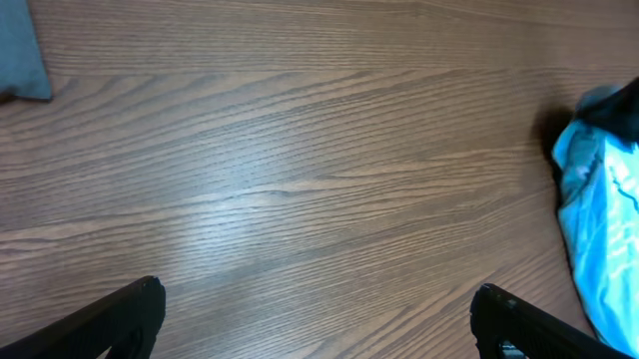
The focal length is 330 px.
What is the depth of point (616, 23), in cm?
68.4
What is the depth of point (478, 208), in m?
0.438
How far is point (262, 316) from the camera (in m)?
0.306
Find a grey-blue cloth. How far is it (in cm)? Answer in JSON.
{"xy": [23, 74], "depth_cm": 23.7}
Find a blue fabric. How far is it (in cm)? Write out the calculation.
Position in the image: (595, 159)
Edge pixels: (596, 128), (596, 329)
Span in the image = 329 − 128 = 201 px
Real span ≈ 29.9 cm
Distance = focal length × real span ÷ span in the image = 330 × 29.9 ÷ 201 = 49.1 cm
